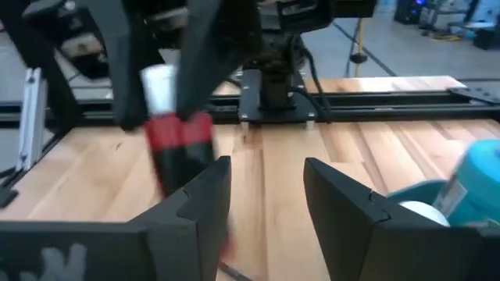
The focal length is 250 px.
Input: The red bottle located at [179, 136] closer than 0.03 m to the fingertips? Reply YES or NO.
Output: NO
